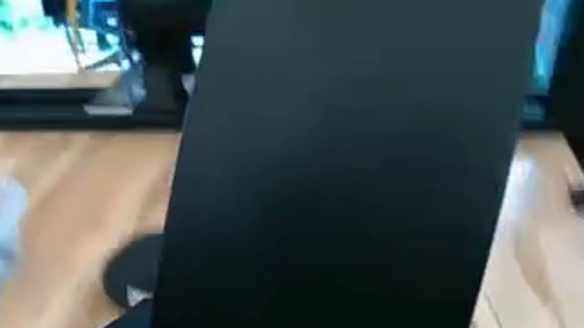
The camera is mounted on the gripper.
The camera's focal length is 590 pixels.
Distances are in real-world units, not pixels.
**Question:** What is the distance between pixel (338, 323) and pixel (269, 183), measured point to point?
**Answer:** 1.7 cm

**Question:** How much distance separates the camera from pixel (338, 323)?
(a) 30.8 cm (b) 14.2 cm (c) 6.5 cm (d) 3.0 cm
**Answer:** (c) 6.5 cm

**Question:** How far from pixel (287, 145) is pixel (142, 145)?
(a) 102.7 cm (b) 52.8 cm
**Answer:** (b) 52.8 cm

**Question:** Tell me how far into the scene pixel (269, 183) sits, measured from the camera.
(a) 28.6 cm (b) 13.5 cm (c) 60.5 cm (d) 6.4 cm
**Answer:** (d) 6.4 cm

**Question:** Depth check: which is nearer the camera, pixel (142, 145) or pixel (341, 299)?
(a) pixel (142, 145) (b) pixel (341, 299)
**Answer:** (b) pixel (341, 299)

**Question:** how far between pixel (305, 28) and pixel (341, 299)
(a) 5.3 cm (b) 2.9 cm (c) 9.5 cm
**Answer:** (b) 2.9 cm

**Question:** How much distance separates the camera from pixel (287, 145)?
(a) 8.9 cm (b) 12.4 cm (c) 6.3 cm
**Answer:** (c) 6.3 cm

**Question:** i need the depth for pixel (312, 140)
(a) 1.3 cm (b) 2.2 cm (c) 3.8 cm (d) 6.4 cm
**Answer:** (d) 6.4 cm

